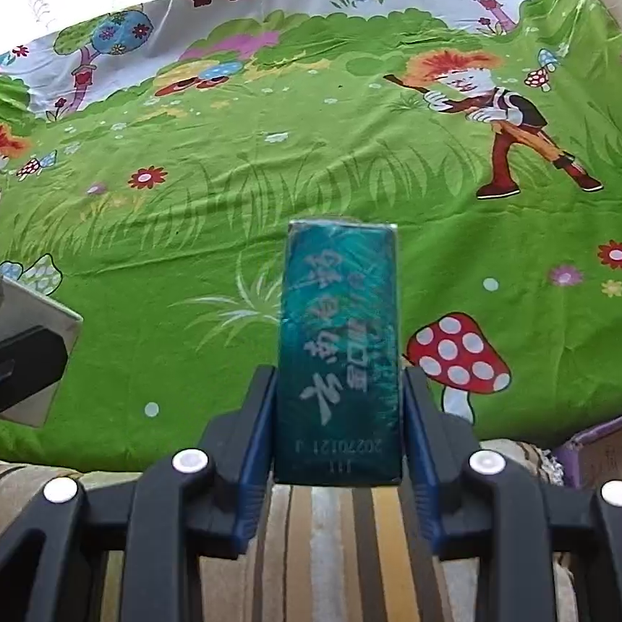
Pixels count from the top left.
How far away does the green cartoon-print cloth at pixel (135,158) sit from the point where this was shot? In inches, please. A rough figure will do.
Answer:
16 in
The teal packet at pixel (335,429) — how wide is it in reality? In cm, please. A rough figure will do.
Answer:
3 cm
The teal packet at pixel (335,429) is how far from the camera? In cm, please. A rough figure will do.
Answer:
10 cm
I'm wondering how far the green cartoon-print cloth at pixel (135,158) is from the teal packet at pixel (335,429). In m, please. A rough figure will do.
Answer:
0.39 m
